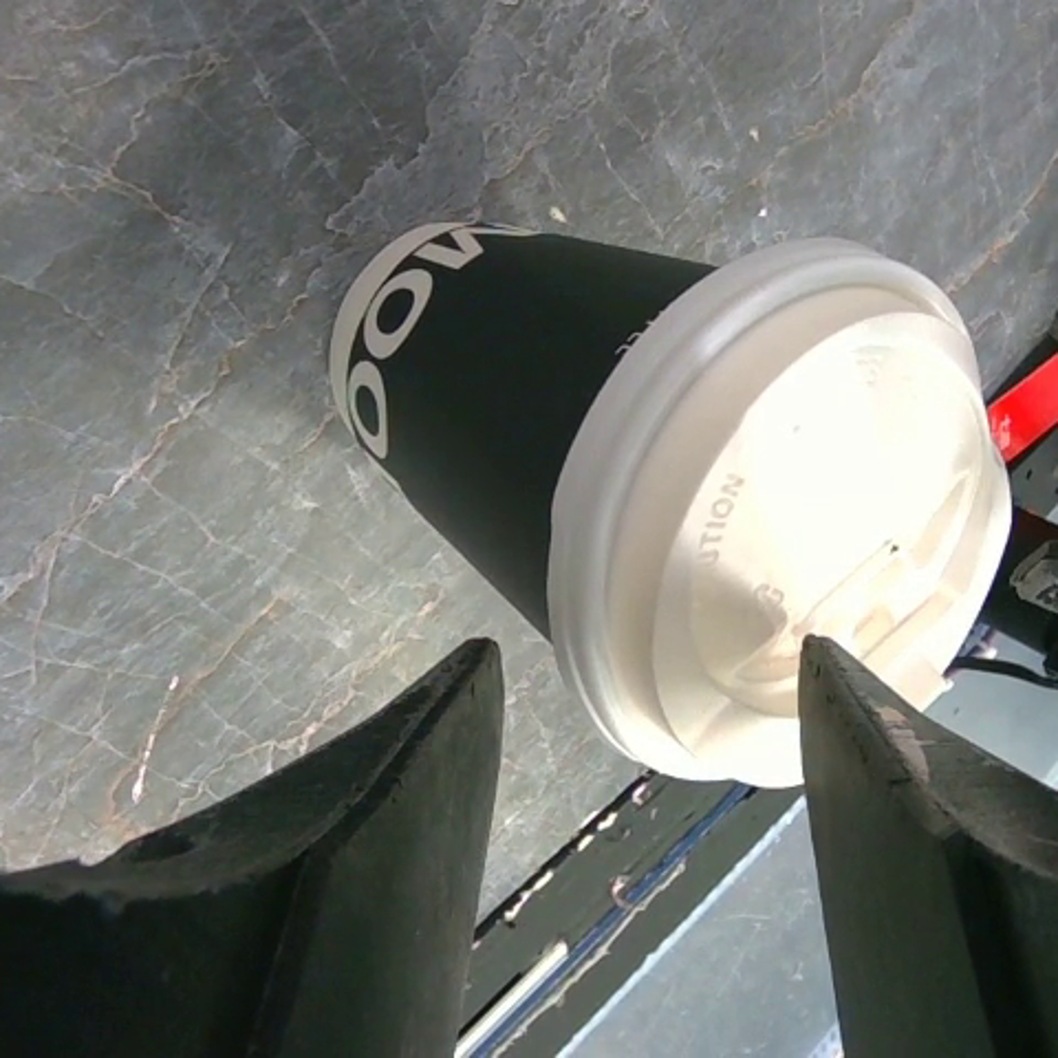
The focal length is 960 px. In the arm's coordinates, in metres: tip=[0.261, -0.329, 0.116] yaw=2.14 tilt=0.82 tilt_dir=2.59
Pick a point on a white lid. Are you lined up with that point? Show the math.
White lid: pixel (783, 494)
Where the gripper would land if lowered vertically: (646, 651)
Error right in the image ≈ 0.011 m
Error up in the image ≈ 0.031 m
Image right, in the arm's axes = (cos(yaw), sin(yaw)) = (cos(2.14), sin(2.14)) = (-0.539, 0.842)
Image up, in the arm's axes = (-sin(yaw), cos(yaw)) = (-0.842, -0.539)
Move = error right × image right + error up × image up = 0.011 × (-0.539, 0.842) + 0.031 × (-0.842, -0.539) = (-0.032, -0.007) m
New position = tip + move = (0.261, -0.329) + (-0.032, -0.007) = (0.229, -0.336) m
Length of the move = √((-0.032)² + (-0.007)²) = 0.033 m
Lined up (within 0.02 m)? 0.033 ≥ 0.02, so no
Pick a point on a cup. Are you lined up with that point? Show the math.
Cup: pixel (679, 435)
Where the gripper would land if lowered vertically: (646, 651)
Error right in the image ≈ -0.003 m
Error up in the image ≈ 0.042 m
Image right, in the arm's axes = (cos(yaw), sin(yaw)) = (cos(2.14), sin(2.14)) = (-0.539, 0.842)
Image up, in the arm's axes = (-sin(yaw), cos(yaw)) = (-0.842, -0.539)
Move = error right × image right + error up × image up = -0.003 × (-0.539, 0.842) + 0.042 × (-0.842, -0.539) = (-0.034, -0.025) m
New position = tip + move = (0.261, -0.329) + (-0.034, -0.025) = (0.227, -0.354) m
Length of the move = √((-0.034)² + (-0.025)²) = 0.042 m
Lined up (within 0.02 m)? 0.042 ≥ 0.02, so no
